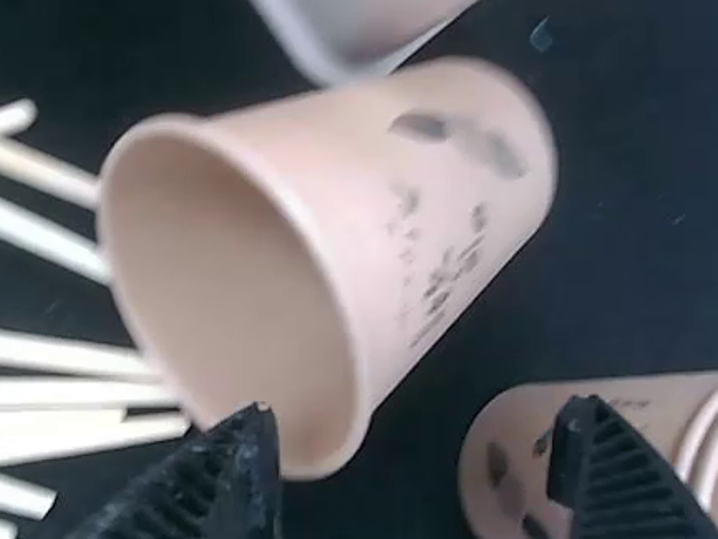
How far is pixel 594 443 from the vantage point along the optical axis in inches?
4.43

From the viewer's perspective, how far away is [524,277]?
244mm

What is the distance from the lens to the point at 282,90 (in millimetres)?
203

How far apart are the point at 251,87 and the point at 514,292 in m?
0.105

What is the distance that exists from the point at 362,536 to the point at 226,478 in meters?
0.115

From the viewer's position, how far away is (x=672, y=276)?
0.281 m

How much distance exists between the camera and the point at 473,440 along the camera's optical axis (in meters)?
0.226

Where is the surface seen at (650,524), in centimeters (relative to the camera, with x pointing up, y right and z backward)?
(-3.2, 3.7, -9.5)

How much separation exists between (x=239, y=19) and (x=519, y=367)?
0.134 metres

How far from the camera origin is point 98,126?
0.177 m

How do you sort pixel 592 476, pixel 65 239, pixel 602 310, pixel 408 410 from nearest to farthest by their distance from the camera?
pixel 592 476 → pixel 65 239 → pixel 408 410 → pixel 602 310

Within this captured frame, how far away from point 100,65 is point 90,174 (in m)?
0.026

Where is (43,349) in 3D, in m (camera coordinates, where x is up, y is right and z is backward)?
(-0.018, -0.070, -0.166)

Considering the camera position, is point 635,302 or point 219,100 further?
point 635,302

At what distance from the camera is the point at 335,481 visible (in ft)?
0.676

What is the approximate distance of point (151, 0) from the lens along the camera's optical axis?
0.186 meters

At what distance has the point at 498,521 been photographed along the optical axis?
0.208m

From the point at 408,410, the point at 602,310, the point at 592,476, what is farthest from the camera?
the point at 602,310

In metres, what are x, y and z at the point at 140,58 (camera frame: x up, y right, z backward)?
(0.051, -0.053, -0.183)

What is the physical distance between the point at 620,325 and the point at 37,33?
203 millimetres

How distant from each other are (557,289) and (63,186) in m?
0.158

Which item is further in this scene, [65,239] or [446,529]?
[446,529]

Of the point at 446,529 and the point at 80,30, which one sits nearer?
the point at 80,30
